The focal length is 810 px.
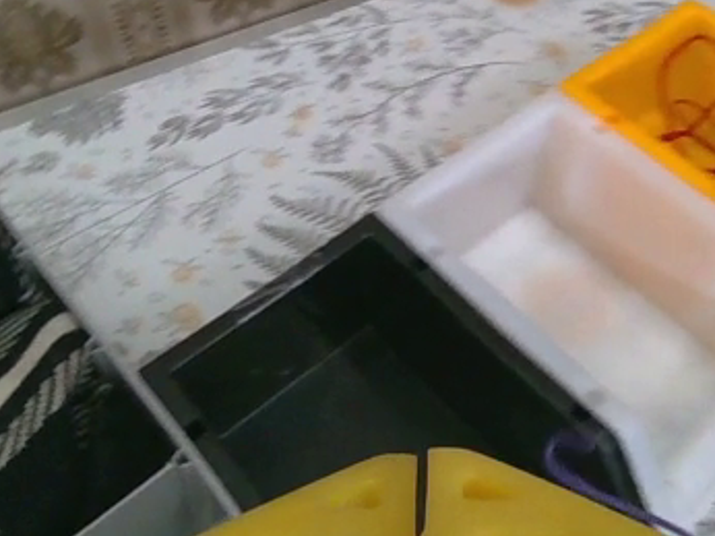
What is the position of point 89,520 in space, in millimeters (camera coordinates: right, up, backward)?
(-93, -88, -295)

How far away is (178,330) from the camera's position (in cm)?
41.5

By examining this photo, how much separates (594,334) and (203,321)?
19.9cm

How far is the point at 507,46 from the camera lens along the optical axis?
53.2cm

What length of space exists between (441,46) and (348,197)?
0.144 m

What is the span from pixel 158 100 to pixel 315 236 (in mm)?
147

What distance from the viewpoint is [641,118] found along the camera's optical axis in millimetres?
481

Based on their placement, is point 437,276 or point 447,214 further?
point 447,214

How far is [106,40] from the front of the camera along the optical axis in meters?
0.526

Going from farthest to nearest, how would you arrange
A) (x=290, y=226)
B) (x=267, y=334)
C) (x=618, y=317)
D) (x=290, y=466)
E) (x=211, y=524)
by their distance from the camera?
(x=290, y=226), (x=618, y=317), (x=290, y=466), (x=267, y=334), (x=211, y=524)

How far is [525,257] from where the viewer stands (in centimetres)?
43.4

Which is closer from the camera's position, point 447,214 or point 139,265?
point 447,214

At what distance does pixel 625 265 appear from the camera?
418 millimetres

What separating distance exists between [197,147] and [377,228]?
6.92 inches

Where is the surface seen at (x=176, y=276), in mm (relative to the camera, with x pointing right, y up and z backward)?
(-95, -4, -433)

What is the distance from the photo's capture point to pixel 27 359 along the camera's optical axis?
1.034ft

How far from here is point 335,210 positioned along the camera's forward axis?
456 millimetres

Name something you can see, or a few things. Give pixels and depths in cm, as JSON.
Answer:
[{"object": "black bin", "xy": [335, 383], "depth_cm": 39.5}, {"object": "white bin", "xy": [707, 383], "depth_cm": 39.2}]
